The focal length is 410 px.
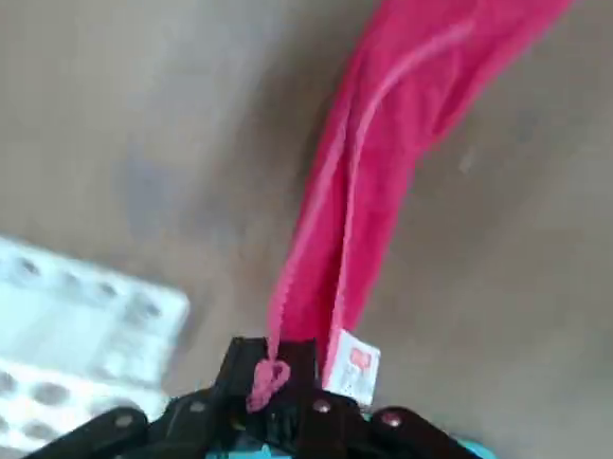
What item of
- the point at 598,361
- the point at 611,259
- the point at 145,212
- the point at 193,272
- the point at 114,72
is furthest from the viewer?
the point at 598,361

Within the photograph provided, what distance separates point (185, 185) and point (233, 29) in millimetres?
103

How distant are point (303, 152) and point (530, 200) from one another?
0.17 m

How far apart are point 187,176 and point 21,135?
0.10m

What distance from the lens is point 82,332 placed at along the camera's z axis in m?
0.28

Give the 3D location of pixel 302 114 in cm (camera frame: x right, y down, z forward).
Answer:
(-0.3, -7.2, 25.7)

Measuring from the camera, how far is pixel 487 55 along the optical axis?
0.24 m

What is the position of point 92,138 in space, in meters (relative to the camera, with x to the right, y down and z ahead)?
(-0.134, -0.058, 0.254)

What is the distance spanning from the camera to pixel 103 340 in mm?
286

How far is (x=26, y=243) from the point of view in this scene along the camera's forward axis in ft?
0.94

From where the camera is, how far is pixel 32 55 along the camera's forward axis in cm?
22.9

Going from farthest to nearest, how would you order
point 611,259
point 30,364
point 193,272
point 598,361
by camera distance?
1. point 598,361
2. point 611,259
3. point 193,272
4. point 30,364

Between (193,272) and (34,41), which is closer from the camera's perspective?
(34,41)

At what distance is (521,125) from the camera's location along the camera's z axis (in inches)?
10.72

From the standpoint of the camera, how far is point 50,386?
224 mm

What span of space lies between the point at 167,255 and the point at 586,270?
333 millimetres

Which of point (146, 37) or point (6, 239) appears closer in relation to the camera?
point (146, 37)

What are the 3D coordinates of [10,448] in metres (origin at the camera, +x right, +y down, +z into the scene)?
(-0.289, 0.214, 0.390)

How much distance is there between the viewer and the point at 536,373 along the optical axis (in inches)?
15.50

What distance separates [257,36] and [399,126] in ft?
0.32

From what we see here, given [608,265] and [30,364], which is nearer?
[30,364]

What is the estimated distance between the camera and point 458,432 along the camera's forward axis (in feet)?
1.41

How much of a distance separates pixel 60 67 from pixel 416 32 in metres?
0.20
